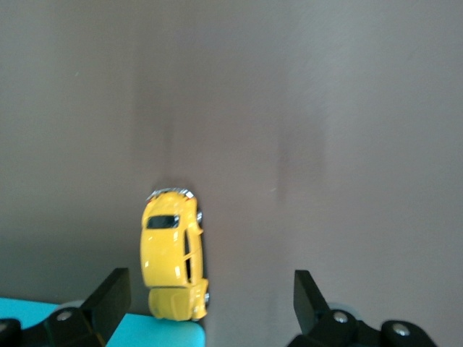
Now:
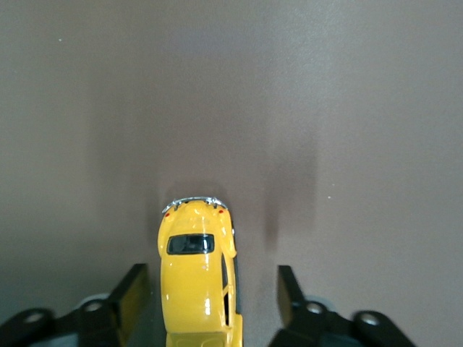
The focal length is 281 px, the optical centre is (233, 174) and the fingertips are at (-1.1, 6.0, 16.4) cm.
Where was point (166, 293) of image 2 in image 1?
[145, 257]
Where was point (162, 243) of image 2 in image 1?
[143, 221]
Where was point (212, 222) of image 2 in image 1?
[180, 207]
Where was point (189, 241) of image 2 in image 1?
[162, 219]
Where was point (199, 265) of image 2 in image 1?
[168, 237]
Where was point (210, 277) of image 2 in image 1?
[175, 245]
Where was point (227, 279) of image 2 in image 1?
[190, 248]
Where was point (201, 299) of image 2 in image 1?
[170, 263]
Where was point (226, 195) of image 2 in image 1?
[195, 187]
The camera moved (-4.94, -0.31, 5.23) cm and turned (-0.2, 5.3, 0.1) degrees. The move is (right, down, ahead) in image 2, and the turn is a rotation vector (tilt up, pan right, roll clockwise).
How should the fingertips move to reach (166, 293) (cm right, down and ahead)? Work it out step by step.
In image 1: (145, 257)
Lens distortion: small
With the camera's turn undone = (145, 257) rotated by (0.2, -5.3, -0.1) degrees = (116, 259)
Parallax in x = 116 − 166 = -50 px
Pixels from centre = 116 − 233 = -117 px
Depth = (focal length × move right − pixels from centre × move ahead) / parallax = (281 × (-4.94) − (-117) × 5.23) / (-50) = (-1388.14 − (-611.91)) / (-50) = -776.23 / (-50) = 15.5 cm
Right of the camera = (x − centre x) × depth / focal length = (166 − 233) × 15.5 / 281 = -3.7 cm
Down from the camera = (y − centre y) × depth / focal length = (293 − 174) × 15.5 / 281 = 6.6 cm
From the fingertips = (right, down, depth) − fingertips = (-3.7, 6.6, 15.5) − (-1.1, 6.0, 16.4) = (-2.6, 0.6, -0.9) cm
Would closing now pinch that exact spot? maybe
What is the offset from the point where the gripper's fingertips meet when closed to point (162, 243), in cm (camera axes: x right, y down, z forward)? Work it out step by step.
In image 1: (143, 221)
Lens distortion: small
With the camera's turn undone = (143, 221) rotated by (0.2, -5.3, -0.1) degrees = (114, 222)
Parallax in x = 114 − 162 = -48 px
Pixels from centre = 114 − 233 = -119 px
Depth = (focal length × move right − pixels from centre × move ahead) / parallax = (281 × (-4.94) − (-119) × 5.23) / (-48) = (-1388.14 − (-622.37)) / (-48) = -765.77 / (-48) = 16.0 cm
Right of the camera = (x − centre x) × depth / focal length = (162 − 233) × 16.0 / 281 = -4.0 cm
Down from the camera = (y − centre y) × depth / focal length = (243 − 174) × 16.0 / 281 = 3.9 cm
From the fingertips = (right, down, depth) − fingertips = (-4.0, 3.9, 16.0) − (-1.1, 6.0, 16.4) = (-2.9, -2.1, -0.4) cm
Would closing now pinch that exact spot? no
